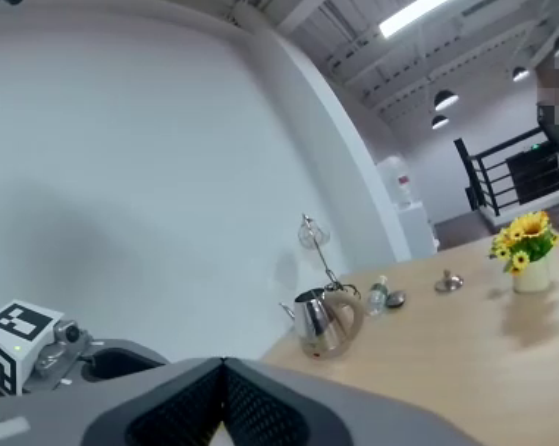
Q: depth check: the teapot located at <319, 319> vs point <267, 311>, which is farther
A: point <267, 311>
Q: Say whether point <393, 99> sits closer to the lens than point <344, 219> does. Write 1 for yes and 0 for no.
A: 0
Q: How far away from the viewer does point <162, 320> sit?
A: 49 cm
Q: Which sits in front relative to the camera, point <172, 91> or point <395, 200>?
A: point <172, 91>
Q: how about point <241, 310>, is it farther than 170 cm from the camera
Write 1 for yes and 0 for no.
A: 0
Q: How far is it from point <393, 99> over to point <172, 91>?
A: 518 cm
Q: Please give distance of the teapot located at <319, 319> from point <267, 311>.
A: 25 cm
